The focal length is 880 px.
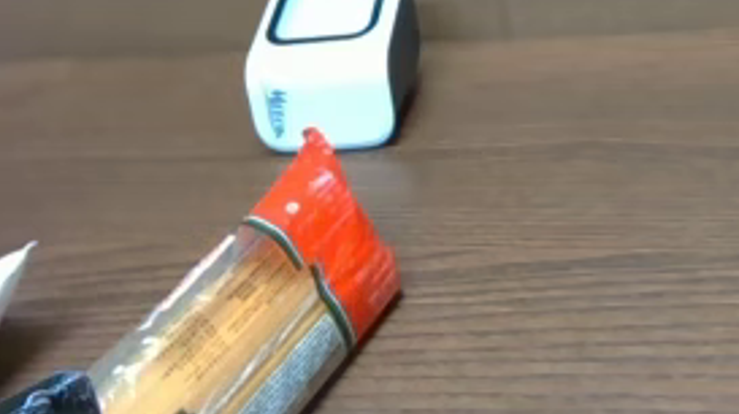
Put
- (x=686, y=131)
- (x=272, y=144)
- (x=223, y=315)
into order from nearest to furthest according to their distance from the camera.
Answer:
1. (x=223, y=315)
2. (x=686, y=131)
3. (x=272, y=144)

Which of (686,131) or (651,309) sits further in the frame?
(686,131)

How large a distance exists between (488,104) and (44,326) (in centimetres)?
27.7

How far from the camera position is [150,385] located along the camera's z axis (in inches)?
12.34

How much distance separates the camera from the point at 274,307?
0.34 metres

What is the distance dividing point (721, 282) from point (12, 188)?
0.45 meters

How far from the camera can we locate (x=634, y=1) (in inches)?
23.54

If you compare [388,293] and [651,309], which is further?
[388,293]

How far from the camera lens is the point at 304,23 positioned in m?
0.55

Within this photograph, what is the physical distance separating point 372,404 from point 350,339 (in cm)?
2.9

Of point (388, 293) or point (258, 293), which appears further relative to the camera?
point (388, 293)

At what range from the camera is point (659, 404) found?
0.32m

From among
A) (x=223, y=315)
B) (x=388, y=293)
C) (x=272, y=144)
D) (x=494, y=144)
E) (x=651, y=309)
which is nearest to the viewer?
(x=223, y=315)

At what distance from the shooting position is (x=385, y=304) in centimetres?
40.0

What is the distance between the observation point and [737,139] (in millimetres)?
459

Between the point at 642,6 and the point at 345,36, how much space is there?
22.3 centimetres

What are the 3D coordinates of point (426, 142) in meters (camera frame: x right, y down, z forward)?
(0.036, -0.040, 0.537)

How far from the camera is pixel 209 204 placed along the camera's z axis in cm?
53.1

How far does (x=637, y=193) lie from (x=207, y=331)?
22.6 centimetres

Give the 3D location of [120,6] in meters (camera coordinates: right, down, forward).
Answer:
(-0.206, -0.171, 0.771)

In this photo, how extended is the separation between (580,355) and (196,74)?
1.474ft

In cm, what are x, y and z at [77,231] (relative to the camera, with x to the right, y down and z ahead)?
(-16.2, 1.2, 53.9)

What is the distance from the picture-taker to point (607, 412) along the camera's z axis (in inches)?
12.86
